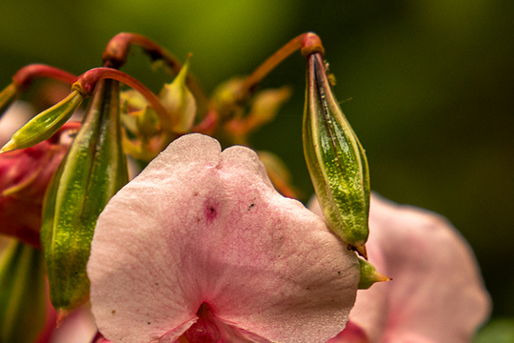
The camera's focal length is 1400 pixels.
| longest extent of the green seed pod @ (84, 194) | 1.8cm |
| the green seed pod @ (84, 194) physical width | 0.4cm |
